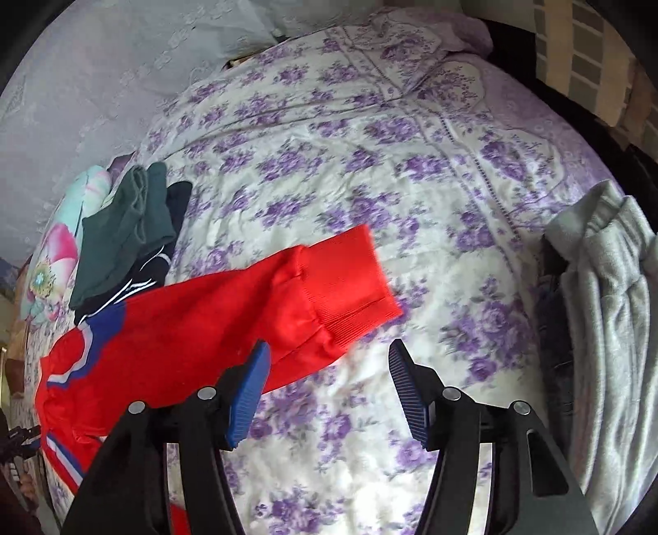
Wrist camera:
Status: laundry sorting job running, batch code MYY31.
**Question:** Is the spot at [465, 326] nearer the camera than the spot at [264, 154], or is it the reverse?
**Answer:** spot at [465, 326]

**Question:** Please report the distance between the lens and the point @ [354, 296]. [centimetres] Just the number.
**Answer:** 16.8

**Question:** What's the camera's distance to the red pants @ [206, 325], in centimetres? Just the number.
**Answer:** 19.2

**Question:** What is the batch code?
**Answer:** The batch code is MYY31.

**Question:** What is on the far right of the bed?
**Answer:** It is a piece of soft grey clothing.

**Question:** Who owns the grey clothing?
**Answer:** I can't tell from the photo who owns the grey clothing.

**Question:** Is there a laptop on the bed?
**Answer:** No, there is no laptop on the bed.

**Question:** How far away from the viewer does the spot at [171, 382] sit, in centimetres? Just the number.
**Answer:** 18.4

